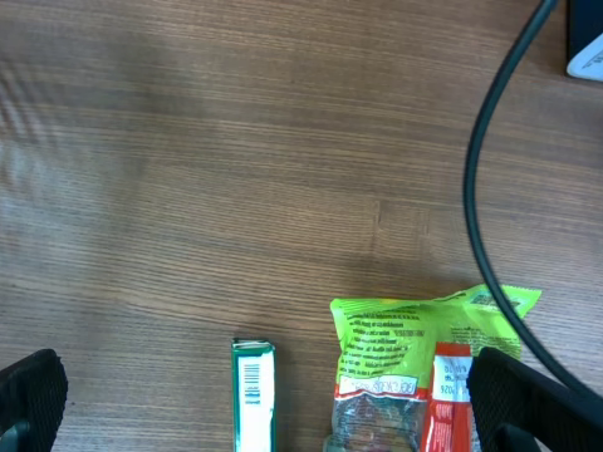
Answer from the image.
how far till the fingertips are even with the packet @ (392, 332)
(in centimetres)
11.7

Is the packet @ (392, 332) left or right of the robot hand?
right

